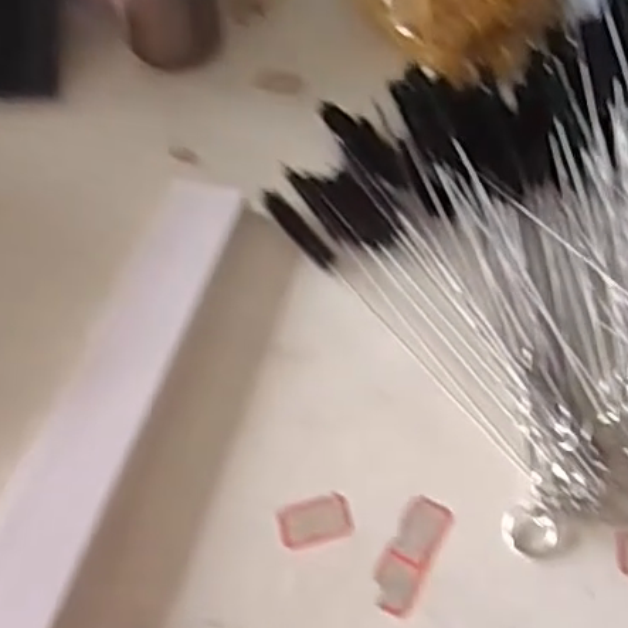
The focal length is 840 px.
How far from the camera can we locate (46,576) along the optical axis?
427 mm

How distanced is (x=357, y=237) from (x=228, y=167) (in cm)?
11.3

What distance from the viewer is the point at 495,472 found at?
0.445 m

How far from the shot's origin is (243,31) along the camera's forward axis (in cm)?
70.4

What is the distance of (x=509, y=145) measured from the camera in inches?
21.64

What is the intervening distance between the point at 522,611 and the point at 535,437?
0.298 feet

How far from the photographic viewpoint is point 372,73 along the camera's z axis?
24.98 inches

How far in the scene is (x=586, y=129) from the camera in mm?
517

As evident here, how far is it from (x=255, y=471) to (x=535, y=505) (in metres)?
0.152

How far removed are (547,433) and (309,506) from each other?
0.134 metres

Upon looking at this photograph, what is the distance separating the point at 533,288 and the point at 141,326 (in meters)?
0.235

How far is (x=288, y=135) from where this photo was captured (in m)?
0.606

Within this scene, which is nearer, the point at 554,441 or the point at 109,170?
the point at 554,441

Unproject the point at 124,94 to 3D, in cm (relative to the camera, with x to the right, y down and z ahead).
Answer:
(-14.7, -17.4, 67.8)

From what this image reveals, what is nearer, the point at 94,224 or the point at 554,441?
the point at 554,441

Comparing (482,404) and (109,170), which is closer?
(482,404)

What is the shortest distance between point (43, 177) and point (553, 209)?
0.366 metres

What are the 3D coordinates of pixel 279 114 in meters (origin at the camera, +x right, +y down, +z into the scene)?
(-0.023, -0.149, 0.625)

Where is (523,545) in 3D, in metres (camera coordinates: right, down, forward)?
(0.109, 0.119, 0.423)

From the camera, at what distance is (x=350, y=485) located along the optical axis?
0.456 metres

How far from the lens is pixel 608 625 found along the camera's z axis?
1.298 ft
